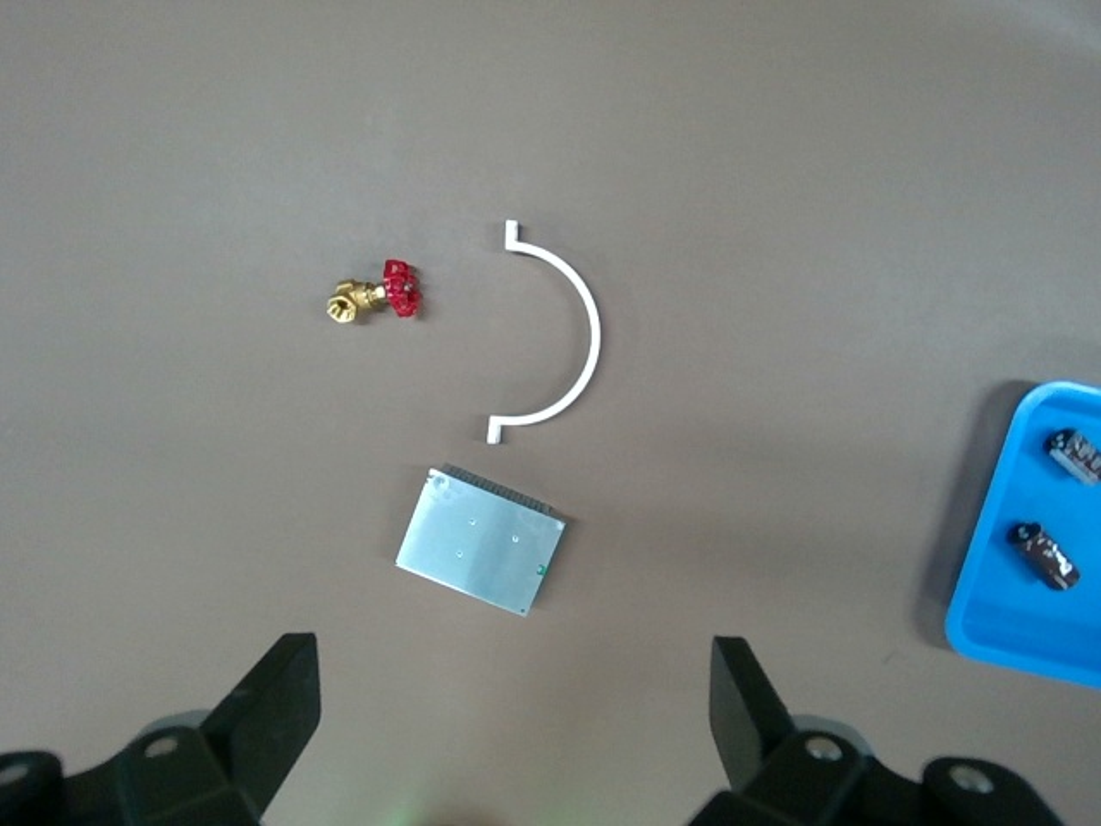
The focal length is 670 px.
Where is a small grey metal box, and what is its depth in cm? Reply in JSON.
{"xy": [479, 537], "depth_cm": 60.0}
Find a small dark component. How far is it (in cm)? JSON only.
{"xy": [1041, 551], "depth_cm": 58.8}
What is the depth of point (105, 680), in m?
0.674
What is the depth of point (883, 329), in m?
0.597
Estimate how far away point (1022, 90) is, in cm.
56.4
